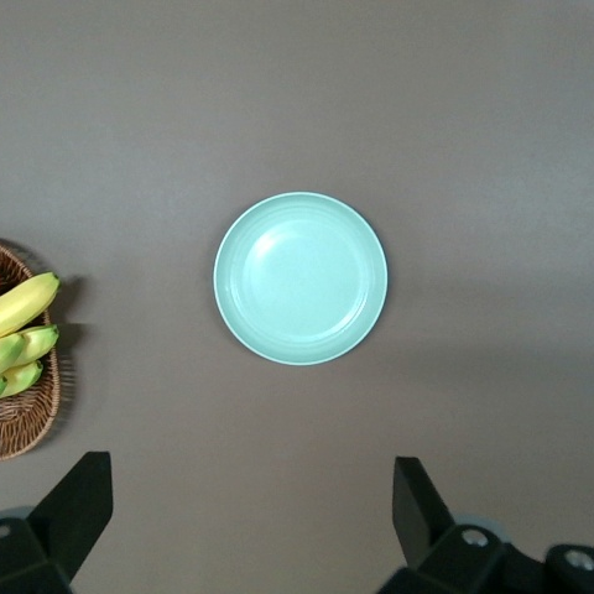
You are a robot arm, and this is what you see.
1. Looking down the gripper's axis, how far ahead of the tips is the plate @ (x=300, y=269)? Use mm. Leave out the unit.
411
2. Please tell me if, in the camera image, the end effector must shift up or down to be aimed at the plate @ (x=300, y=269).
up
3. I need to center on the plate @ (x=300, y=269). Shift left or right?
right
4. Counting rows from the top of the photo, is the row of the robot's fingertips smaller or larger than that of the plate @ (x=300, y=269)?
larger
